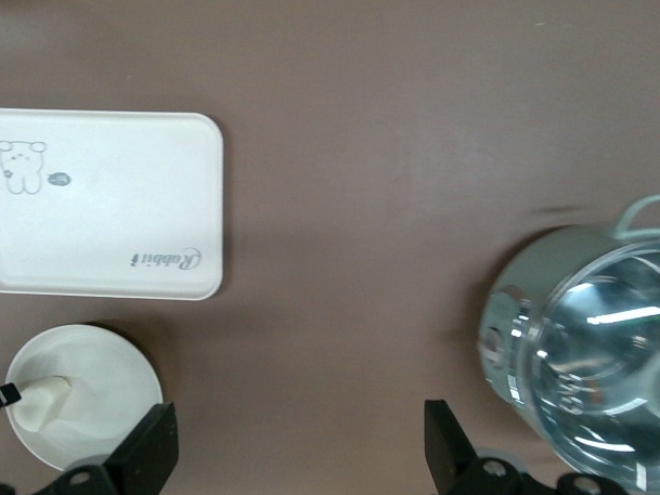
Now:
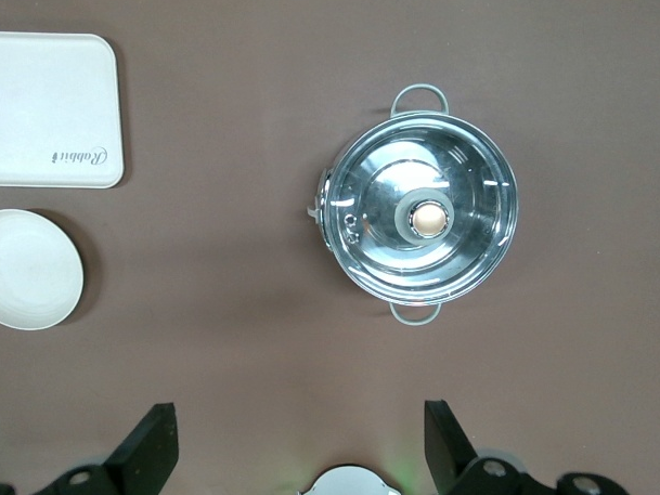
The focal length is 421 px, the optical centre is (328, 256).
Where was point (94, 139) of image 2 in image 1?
[187, 238]
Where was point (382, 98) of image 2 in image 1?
[556, 193]
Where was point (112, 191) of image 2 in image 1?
[205, 303]
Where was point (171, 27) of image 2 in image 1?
[295, 104]
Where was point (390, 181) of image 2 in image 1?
[576, 303]
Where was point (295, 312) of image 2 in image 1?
hidden
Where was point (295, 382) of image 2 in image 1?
out of view
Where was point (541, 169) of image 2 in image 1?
out of view
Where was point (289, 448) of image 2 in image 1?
out of view
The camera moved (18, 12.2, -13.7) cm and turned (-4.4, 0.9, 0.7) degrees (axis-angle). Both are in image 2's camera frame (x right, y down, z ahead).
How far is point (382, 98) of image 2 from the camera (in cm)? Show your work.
Match in image 1: (556, 193)
Lens distortion: small
Without the rotation = (556, 193) rotated by (4.4, -0.9, -0.7) degrees = (550, 157)
Disparity in x = 550 - 382 = 168 px
Pixels from centre = 550 - 328 = 222 px
Depth = (focal length * move right - pixels from centre * move ahead) / disparity = (421 * 18 - 222 * (-13.7)) / 168 = (7578 - (-3041.4)) / 168 = 10619.4 / 168 = 63.2 cm
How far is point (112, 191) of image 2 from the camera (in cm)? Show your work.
Match in image 1: (205, 303)
Lens distortion: small
Without the rotation = (205, 303) rotated by (4.4, -0.9, -0.7) degrees = (199, 272)
Disparity in x = 199 - 112 = 87 px
Pixels from centre = 199 - 328 = -129 px
Depth = (focal length * move right - pixels from centre * move ahead) / disparity = (421 * 18 - (-129) * (-13.7)) / 87 = (7578 - 1767.3) / 87 = 5810.7 / 87 = 66.8 cm
